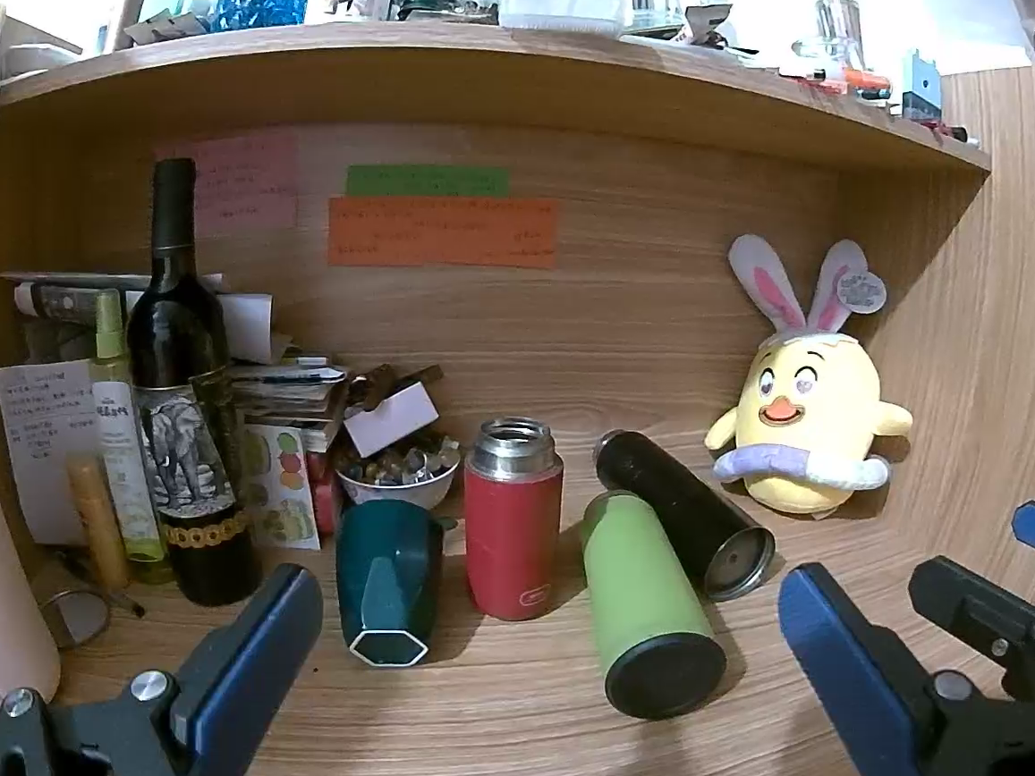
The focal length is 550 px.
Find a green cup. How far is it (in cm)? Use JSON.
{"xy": [663, 660], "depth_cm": 25.6}
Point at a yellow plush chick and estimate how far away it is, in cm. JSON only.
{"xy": [807, 417], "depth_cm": 45.6}
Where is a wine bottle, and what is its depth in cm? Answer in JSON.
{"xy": [175, 324], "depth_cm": 27.1}
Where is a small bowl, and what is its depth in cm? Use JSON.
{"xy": [434, 485], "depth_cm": 43.6}
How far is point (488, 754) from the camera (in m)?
0.246
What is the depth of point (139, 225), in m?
0.389
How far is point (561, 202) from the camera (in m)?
0.481
